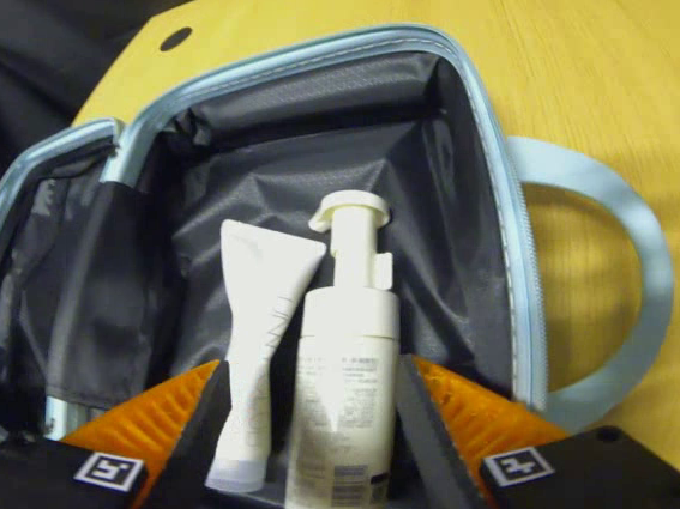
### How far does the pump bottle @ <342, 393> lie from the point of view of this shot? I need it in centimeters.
approximately 14.3 cm

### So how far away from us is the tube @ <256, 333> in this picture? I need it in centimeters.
approximately 18.5 cm

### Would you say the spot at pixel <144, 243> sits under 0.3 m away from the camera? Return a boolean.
true

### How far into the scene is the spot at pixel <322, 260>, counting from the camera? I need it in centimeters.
approximately 20.8 cm

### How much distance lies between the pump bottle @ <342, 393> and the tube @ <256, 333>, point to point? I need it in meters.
approximately 0.063 m

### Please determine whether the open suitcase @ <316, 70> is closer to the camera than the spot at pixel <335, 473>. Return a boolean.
false

